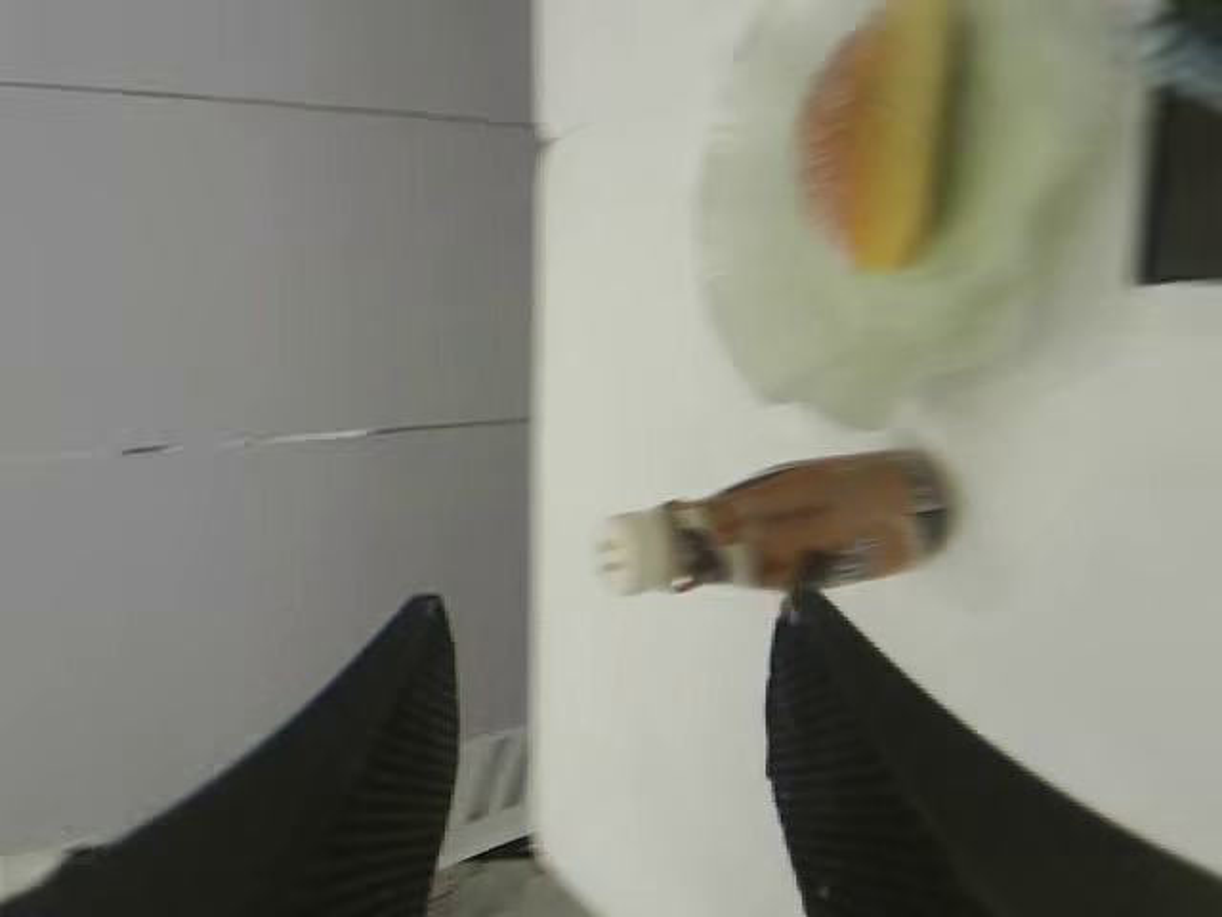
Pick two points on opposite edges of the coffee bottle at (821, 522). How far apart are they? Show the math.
True size ≈ 16.2 cm
Endpoints: (599, 555), (953, 504)
Size in the image = sqrt((953 - 599)^2 + (555 - 504)^2) = 358 px
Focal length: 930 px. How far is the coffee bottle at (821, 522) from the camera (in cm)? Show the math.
Depth = focal length * true size / size in the image = 930 * 16.2 / 358 = 42.1 cm
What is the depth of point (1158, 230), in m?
0.33
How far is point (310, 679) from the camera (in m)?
1.23
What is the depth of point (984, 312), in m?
0.40
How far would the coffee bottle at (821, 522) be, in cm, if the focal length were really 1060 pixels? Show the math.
Depth = focal length * true size / size in the image = 1060 * 16.2 / 358 = 48.0 cm
